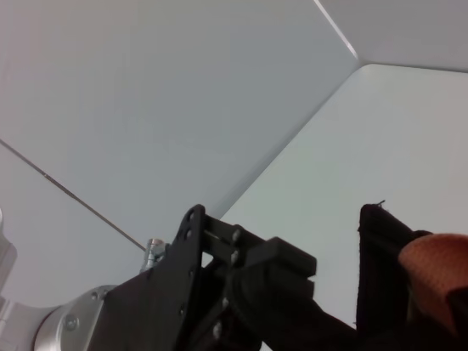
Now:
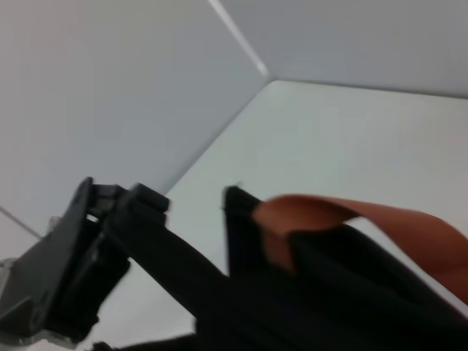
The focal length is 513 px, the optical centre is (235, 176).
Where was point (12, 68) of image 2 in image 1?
[96, 53]
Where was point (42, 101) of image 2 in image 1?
[126, 88]
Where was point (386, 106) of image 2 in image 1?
out of view
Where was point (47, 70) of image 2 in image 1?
[131, 54]
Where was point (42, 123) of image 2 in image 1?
[125, 111]
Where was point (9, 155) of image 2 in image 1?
[93, 145]
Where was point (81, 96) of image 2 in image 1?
[165, 82]
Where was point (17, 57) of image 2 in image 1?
[101, 41]
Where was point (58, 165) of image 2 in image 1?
[141, 154]
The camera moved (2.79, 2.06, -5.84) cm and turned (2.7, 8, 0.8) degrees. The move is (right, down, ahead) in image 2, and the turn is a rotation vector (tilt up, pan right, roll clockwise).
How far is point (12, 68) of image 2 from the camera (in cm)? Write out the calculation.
Same point in image 1: (96, 53)
Lens distortion: small
Corrected for the turn = (96, 53) rotated by (-2.7, -8, -0.8) degrees = (16, 75)
Disparity in y = 75 - 68 = 7 px, too small to triangulate
Depth ≈ 65.6 cm
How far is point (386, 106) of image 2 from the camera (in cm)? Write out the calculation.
Same point in image 1: out of view, so can't triangulate
Depth ≈ 58.9 cm
